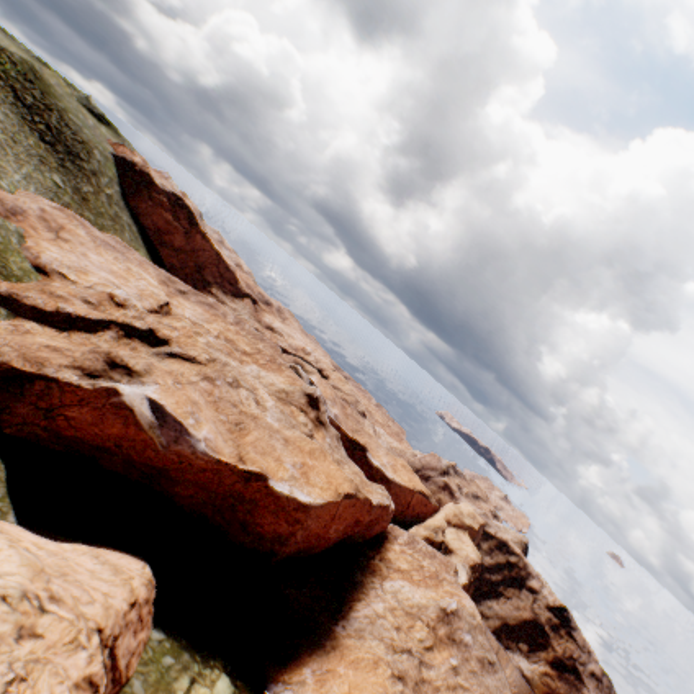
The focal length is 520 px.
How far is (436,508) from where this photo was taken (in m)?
73.7

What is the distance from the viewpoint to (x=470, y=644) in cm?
4565

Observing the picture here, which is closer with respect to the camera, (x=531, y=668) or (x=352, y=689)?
(x=352, y=689)

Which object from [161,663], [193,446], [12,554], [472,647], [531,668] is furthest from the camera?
[531,668]

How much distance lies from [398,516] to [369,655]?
3381cm

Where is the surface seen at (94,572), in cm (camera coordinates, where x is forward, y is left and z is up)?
(2654, 1182, -1076)

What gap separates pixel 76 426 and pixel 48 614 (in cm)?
1174

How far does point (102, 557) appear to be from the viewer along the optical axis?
1113 inches

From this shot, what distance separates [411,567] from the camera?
55.0 metres

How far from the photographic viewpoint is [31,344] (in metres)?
33.2

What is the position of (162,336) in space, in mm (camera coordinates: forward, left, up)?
(44099, 14362, 796)

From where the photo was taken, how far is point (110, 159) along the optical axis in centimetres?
6932

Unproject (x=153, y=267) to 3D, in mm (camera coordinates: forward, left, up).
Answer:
(60912, 20826, 8662)

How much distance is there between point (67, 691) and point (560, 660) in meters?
68.0

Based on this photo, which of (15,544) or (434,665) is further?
(434,665)

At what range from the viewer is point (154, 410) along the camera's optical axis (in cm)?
3343

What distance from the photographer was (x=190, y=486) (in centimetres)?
3705

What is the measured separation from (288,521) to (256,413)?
1042 centimetres

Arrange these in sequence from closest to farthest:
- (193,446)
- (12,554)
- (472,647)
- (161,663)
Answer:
(12,554) < (161,663) < (193,446) < (472,647)

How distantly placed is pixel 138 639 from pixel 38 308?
22141 millimetres

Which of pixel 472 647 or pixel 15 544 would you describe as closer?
pixel 15 544

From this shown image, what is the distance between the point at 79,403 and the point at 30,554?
28.5ft

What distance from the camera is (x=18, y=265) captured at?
40055mm
